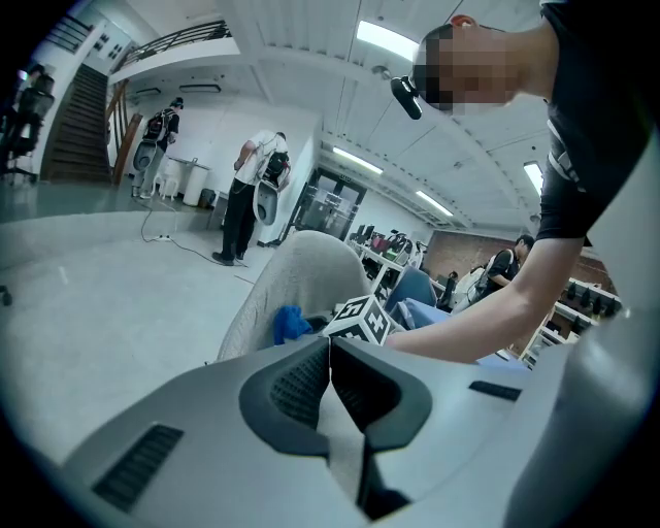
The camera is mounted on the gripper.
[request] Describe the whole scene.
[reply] A gripper is in the foreground of a bright indoor workspace, with a person reaching in from the right beside a pale chair. Other people wearing gear on their backs are further away, near a staircase, tables and shelves. Long ceiling lights shine overhead.
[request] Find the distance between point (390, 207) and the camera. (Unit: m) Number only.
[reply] 4.72
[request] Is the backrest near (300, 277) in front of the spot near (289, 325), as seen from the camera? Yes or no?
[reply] No.
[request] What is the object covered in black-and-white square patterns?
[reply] It is a cube with printed black-and-white markers on its faces.
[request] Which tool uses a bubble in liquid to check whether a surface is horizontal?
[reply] A spirit level.
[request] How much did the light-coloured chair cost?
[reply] Can't tell from the photo.
